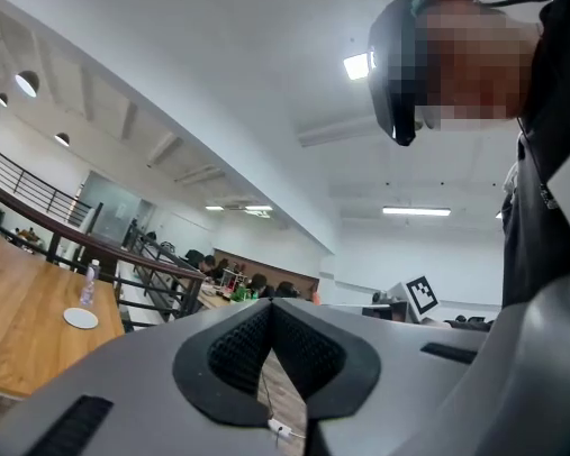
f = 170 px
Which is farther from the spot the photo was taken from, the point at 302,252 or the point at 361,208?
The point at 302,252 is farther.
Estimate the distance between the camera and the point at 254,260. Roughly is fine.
Roughly 18 feet from the viewpoint.
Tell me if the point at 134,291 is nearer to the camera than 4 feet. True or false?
False.
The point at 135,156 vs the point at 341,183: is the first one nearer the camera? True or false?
False.
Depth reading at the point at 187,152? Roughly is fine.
The depth is 13 feet.
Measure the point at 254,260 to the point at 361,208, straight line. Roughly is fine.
Roughly 12 feet.
